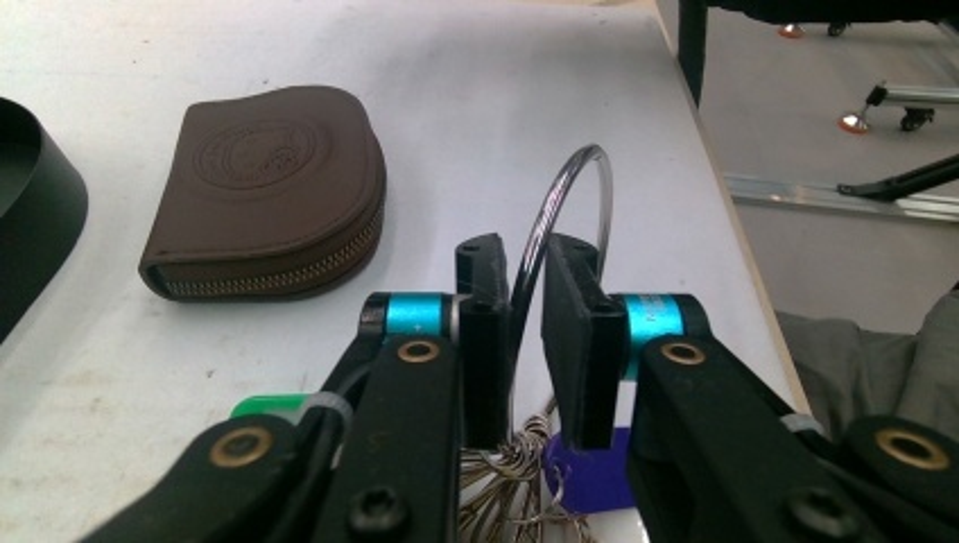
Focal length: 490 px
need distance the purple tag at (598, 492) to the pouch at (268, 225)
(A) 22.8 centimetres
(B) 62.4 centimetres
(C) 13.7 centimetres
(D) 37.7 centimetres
(C) 13.7 centimetres
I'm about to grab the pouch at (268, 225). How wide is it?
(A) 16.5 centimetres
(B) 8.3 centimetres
(B) 8.3 centimetres
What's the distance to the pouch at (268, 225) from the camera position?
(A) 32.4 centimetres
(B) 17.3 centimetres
(B) 17.3 centimetres
